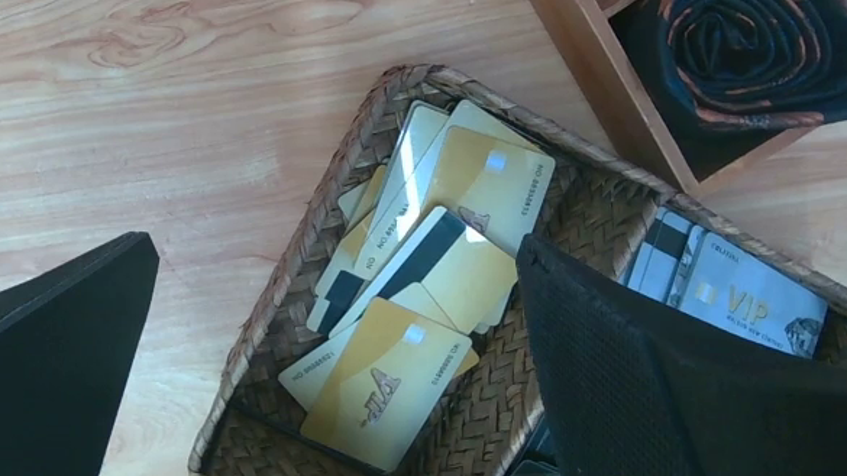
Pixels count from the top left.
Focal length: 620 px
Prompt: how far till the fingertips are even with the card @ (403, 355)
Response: 4.5 centimetres more.

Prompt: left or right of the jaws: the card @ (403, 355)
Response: It's right for the card @ (403, 355).

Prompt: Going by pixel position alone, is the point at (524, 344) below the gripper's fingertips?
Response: Yes.

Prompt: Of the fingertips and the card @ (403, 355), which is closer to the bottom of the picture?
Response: The card @ (403, 355) is nearer the bottom of the picture than the fingertips.

